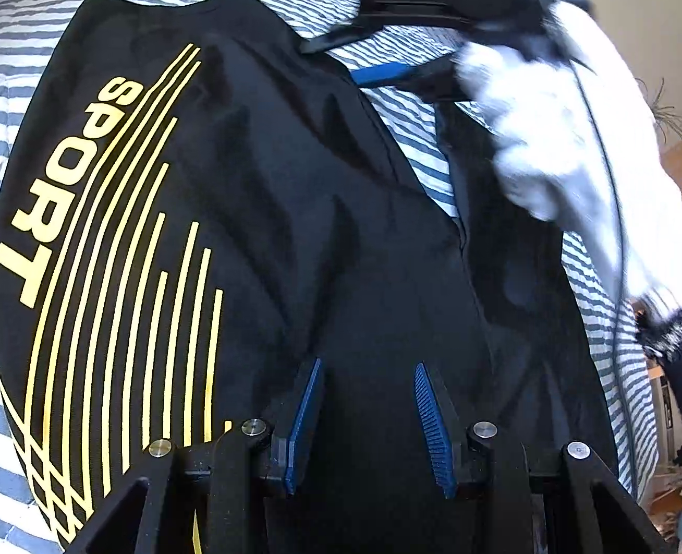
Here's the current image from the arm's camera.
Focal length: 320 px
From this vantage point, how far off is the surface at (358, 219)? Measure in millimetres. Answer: Approx. 173 millimetres.
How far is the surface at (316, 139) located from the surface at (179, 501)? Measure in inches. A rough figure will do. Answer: Approx. 7 inches.
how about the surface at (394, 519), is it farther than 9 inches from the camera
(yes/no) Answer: No.
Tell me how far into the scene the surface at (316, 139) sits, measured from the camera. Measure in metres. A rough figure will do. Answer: Approx. 0.18 metres.
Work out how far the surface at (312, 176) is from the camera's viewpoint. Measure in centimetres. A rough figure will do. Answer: Approx. 17 centimetres.
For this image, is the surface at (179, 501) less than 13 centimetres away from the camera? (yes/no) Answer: Yes.
